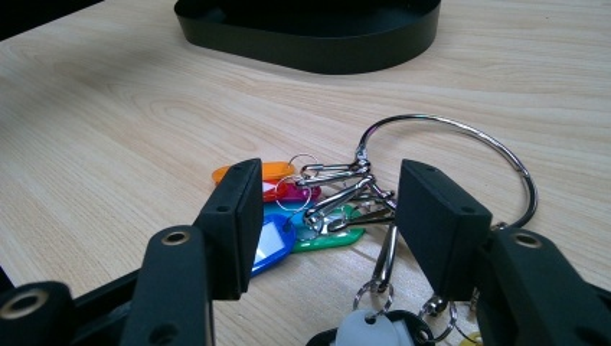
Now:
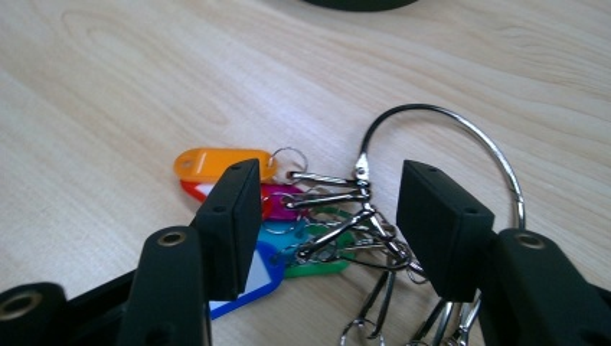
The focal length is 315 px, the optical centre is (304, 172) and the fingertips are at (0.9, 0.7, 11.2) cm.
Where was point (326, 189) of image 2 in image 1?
[332, 173]
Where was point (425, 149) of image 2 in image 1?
[425, 149]
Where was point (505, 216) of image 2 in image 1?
[516, 192]
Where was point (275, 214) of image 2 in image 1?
[288, 195]
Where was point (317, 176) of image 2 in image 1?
[324, 167]
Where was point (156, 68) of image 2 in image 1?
[208, 123]
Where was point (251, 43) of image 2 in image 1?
[278, 101]
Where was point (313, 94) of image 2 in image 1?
[326, 124]
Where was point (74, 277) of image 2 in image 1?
[124, 260]
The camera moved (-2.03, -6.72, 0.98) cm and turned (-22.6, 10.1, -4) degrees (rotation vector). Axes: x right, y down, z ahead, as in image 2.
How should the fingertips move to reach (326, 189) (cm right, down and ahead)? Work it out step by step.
In image 1: (332, 173)
Lens distortion: small
Corrected for the turn = (332, 173) rotated by (22.6, -10.1, 4) degrees = (280, 42)
Disparity in y = 42 - 189 = -147 px
Pixels from centre = 42 - 172 = -130 px
Depth = (focal length * move down - pixels from centre * move ahead) / disparity = (315 * (-6.72) - (-130) * 0.98) / (-147) = (-2116.8 - (-127.4)) / (-147) = -1989.4 / (-147) = 13.5 cm
Right of the camera = (x - centre x) * depth / focal length = (326 - 304) * 13.5 / 315 = 0.9 cm
Down from the camera = (y - centre y) * depth / focal length = (189 - 172) * 13.5 / 315 = 0.7 cm
From the fingertips = (right, down, depth) - fingertips = (0.9, 0.7, 13.5) - (0.9, 0.7, 11.2) = (0.0, 0.0, 2.3) cm
Between the fingers? no
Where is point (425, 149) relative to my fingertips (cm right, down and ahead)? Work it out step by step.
In image 1: (425, 149)
Lens distortion: small
Corrected for the turn = (425, 149) rotated by (22.6, -10.1, 4) degrees = (379, 26)
Disparity in y = 26 - 149 = -123 px
Pixels from centre = 26 - 172 = -146 px
Depth = (focal length * move down - pixels from centre * move ahead) / disparity = (315 * (-6.72) - (-146) * 0.98) / (-123) = (-2116.8 - (-143.08)) / (-123) = -1973.72 / (-123) = 16.0 cm
Right of the camera = (x - centre x) * depth / focal length = (425 - 304) * 16.0 / 315 = 6.1 cm
Down from the camera = (y - centre y) * depth / focal length = (149 - 172) * 16.0 / 315 = -1.2 cm
From the fingertips = (right, down, depth) - fingertips = (6.1, -1.2, 16.0) - (0.9, 0.7, 11.2) = (5.2, -1.9, 4.8) cm
Between the fingers? no
